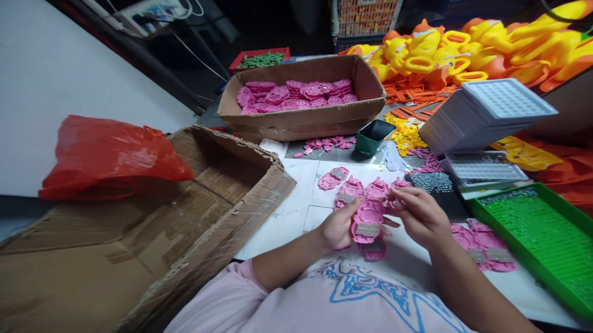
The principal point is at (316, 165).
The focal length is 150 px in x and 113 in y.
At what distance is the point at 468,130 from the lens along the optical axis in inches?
11.96

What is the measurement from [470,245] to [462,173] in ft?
0.631

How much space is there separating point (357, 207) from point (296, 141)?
34.2 centimetres

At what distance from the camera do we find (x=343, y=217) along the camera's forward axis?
0.222 m

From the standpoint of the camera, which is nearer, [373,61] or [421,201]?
[421,201]

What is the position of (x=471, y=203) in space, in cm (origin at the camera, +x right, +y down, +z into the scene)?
(33.2, 10.7, 31.5)

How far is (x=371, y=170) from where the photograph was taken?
40.1 cm

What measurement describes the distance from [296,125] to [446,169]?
16.10 inches

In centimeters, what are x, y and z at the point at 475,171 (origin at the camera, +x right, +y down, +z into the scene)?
(36.9, 1.9, 34.1)

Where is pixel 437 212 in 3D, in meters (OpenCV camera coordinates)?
(0.165, 0.085, 0.200)

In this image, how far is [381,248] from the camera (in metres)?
0.293

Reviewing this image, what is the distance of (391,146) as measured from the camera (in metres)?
0.433

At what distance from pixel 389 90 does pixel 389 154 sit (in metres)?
0.346

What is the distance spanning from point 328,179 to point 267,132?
241 mm

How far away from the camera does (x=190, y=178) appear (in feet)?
1.130

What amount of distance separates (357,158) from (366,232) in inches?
10.11

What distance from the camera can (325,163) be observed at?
0.429 meters

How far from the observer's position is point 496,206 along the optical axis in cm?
32.4

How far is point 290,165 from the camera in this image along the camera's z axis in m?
0.440
